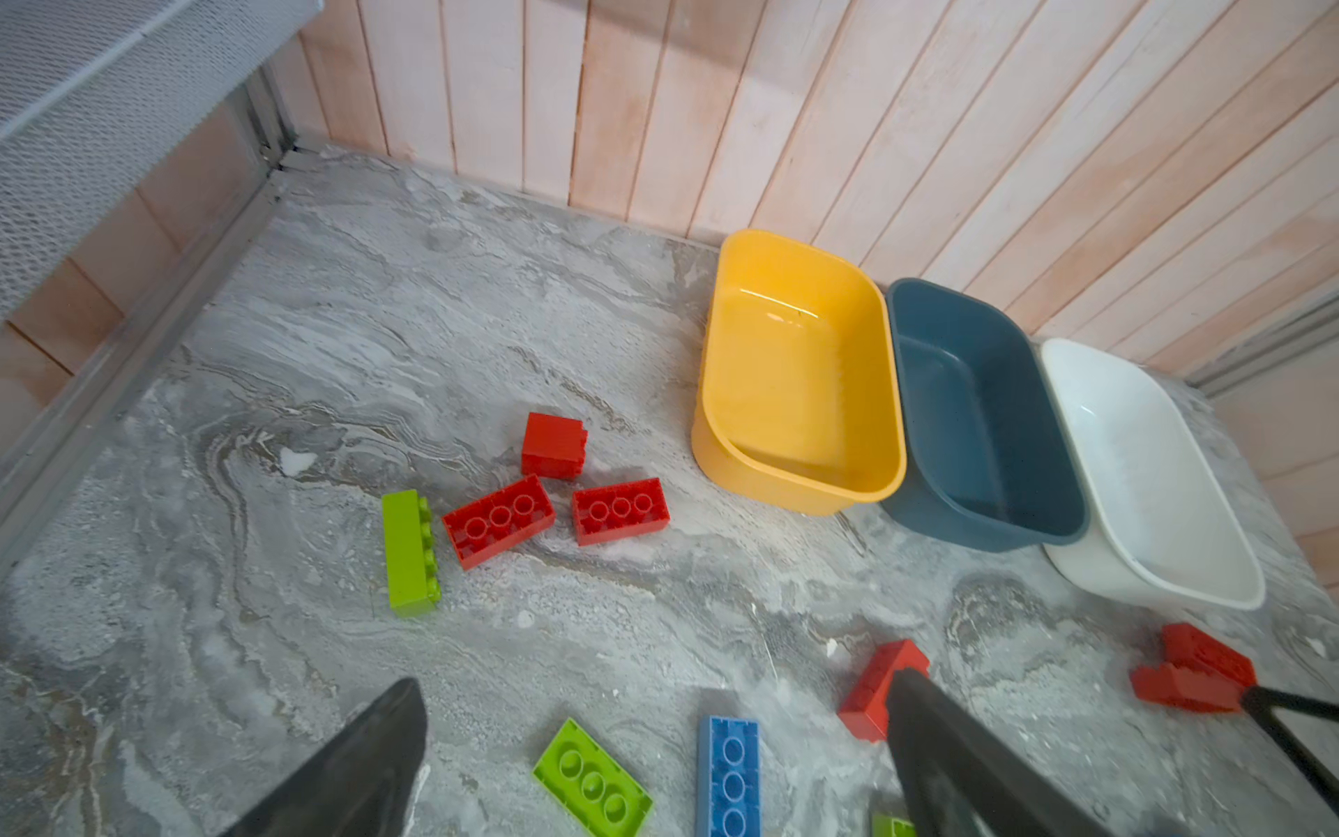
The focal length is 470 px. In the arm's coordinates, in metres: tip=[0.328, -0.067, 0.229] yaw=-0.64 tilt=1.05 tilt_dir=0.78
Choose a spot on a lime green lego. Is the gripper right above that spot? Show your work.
Lime green lego: at (410, 551)
Going straight down, the gripper lands at: (566, 726)
Gap right in the picture: about -0.099 m
Gap up in the picture: about 0.080 m
Picture right, in the arm's axes = (cos(yaw), sin(yaw)) = (cos(-0.64), sin(-0.64)) = (0.802, -0.597)
Picture up, in the arm's axes = (-sin(yaw), cos(yaw)) = (0.597, 0.802)
Move = gap right * picture right + gap up * picture up = -0.099 * (0.802, -0.597) + 0.080 * (0.597, 0.802) = (-0.032, 0.123) m
Goal = tip + move = (0.328, -0.067) + (-0.032, 0.123) = (0.296, 0.056) m
Length of the move = sqrt((-0.032)^2 + 0.123^2) = 0.127 m
Lined up (within 0.02 m)? 0.127 >= 0.02, so no
